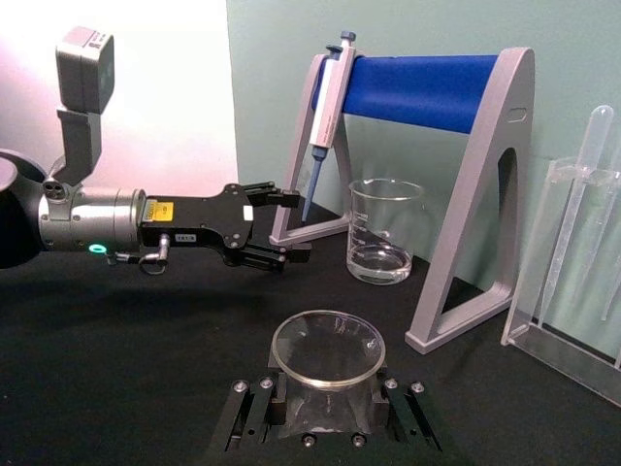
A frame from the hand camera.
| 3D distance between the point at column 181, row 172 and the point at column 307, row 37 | 0.535 m. |
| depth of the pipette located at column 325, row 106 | 0.471 m. |
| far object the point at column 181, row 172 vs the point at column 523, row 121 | The point at column 181, row 172. |
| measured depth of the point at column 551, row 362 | 0.356 m. |
